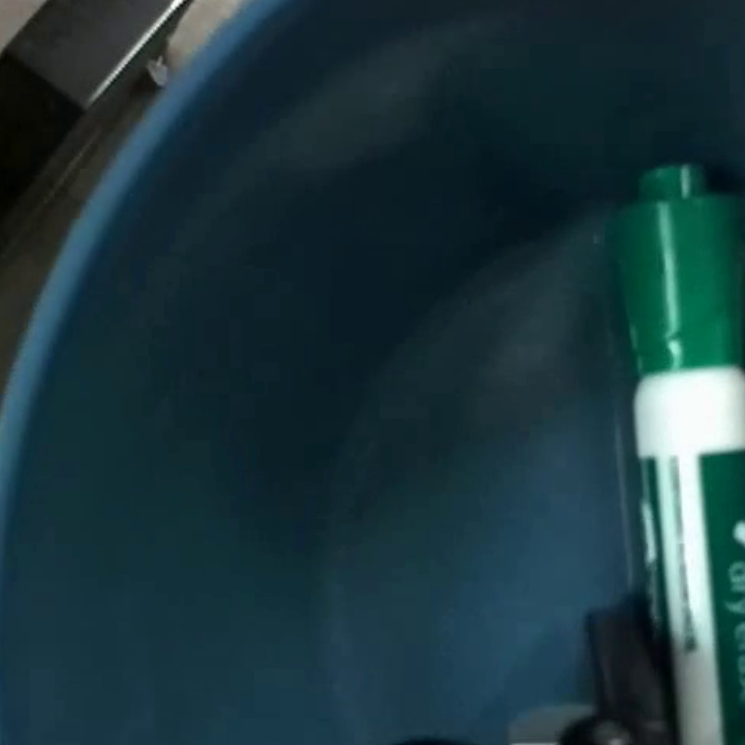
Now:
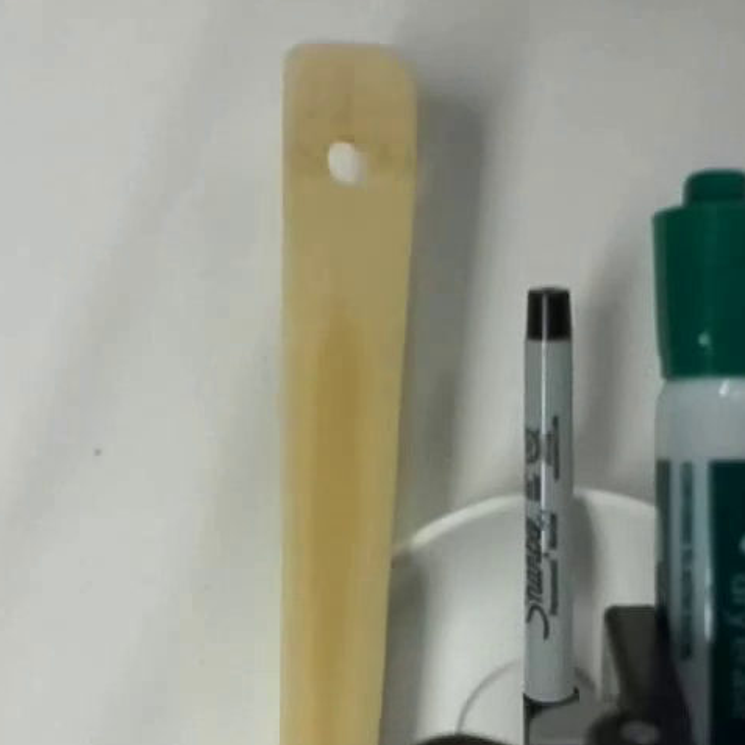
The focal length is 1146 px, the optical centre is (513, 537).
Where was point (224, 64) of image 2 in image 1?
out of view
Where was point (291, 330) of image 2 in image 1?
out of view
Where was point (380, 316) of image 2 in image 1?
out of view
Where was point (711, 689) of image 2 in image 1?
moved
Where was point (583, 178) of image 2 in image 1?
out of view
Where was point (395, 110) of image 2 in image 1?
out of view
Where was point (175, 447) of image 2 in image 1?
out of view
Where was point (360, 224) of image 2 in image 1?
out of view
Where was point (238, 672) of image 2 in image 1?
out of view
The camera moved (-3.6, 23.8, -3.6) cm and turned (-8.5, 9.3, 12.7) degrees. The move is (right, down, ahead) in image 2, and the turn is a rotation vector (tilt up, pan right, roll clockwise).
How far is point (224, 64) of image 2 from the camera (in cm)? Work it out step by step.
Same point in image 1: out of view, so can't triangulate
Depth by eye: about 22.8 cm
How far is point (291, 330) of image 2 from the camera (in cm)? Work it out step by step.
Same point in image 1: out of view, so can't triangulate
Depth by eye: about 20.9 cm
